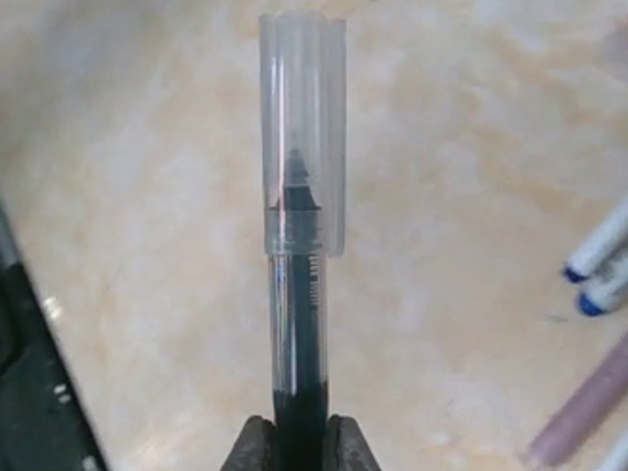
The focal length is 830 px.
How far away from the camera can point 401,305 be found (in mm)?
317

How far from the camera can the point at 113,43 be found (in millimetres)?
439

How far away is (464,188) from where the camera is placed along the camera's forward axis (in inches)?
12.08

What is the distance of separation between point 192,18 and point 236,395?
0.179 meters

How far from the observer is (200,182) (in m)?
0.390

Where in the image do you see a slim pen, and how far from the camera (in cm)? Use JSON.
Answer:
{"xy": [295, 336], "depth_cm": 13.8}

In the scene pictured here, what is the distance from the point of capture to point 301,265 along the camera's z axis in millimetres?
139

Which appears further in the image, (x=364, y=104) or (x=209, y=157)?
(x=209, y=157)

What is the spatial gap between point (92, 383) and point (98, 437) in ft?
0.090

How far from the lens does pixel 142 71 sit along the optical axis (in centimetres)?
42.3

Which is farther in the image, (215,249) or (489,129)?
(215,249)

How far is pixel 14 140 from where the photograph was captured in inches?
19.09

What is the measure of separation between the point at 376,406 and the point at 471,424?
41 millimetres

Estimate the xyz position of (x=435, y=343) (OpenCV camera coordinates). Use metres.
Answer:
(0.045, 0.041, 0.306)

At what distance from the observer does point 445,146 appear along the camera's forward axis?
1.030 feet

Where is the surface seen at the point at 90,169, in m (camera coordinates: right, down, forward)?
(-0.116, -0.033, 0.440)

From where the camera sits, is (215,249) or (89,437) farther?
(89,437)

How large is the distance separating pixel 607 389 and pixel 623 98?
9.6 cm
